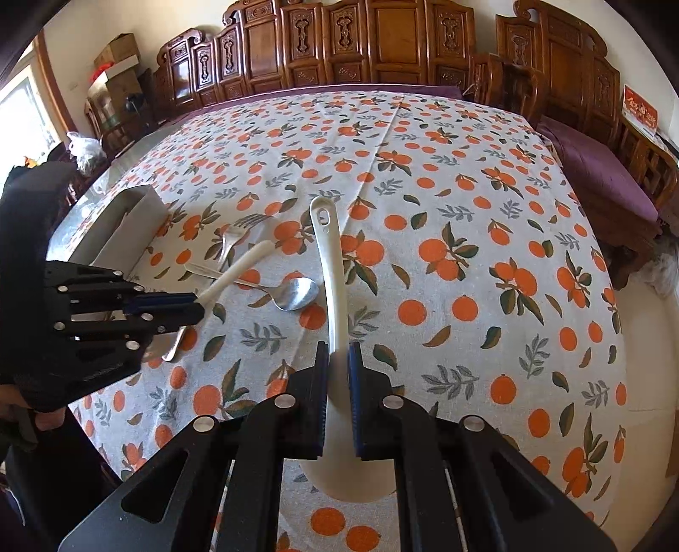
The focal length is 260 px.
### How far does the camera sit from pixel column 435, row 184?
Roughly 26 cm

### If I'm looking through this camera, how far away is pixel column 312, row 415?
Roughly 8 cm

### For pixel column 356, row 128 and pixel column 166, row 435, which is farther from the camera?
Pixel column 356, row 128

### Pixel column 234, row 335 or pixel column 333, row 301: which one is nearer the camera?
Pixel column 333, row 301

### Report the point-to-point distance between pixel column 356, row 128 and pixel column 435, row 184.
Roughly 19 cm

### Pixel column 386, row 257 is less than 40 cm from camera, true?
Yes

